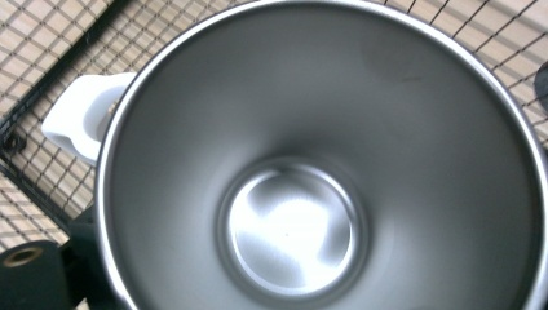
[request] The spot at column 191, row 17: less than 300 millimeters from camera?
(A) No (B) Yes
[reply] (B)
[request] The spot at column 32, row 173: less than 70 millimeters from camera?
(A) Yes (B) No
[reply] (B)
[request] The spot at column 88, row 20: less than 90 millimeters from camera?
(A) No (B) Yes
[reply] (A)
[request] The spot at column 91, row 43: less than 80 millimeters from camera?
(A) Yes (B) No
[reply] (B)
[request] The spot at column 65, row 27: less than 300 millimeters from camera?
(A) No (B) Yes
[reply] (B)
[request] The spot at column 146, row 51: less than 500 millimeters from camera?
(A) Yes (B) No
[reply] (A)
